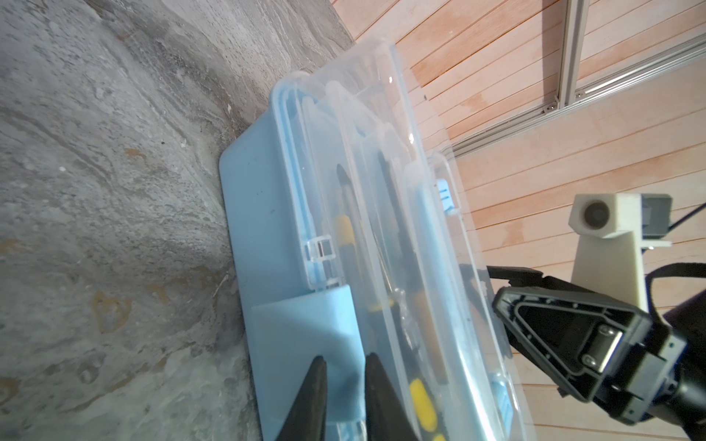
Determine whether pixel (x=58, y=158) is positioned at a distance of less than 8 cm from the camera. Yes or no?
No.
Pixel (x=610, y=144) — depth?
Around 63.0 cm.
closer one? pixel (x=617, y=77) / pixel (x=361, y=394)
Pixel (x=361, y=394).
Need depth of pixel (x=409, y=43) from the camera.
Around 54.6 cm.
Looking at this photo, what's the depth of pixel (x=319, y=232)?
Around 12.0 cm.
What's the spatial distance between pixel (x=58, y=158) and pixel (x=409, y=43)?
Around 62.1 cm.
Could you tell me how far apart pixel (x=139, y=357) and pixel (x=617, y=77) really are?
Around 99.5 cm.
Pixel (x=139, y=357) is less than 30 cm from camera, true? Yes or no?
Yes.
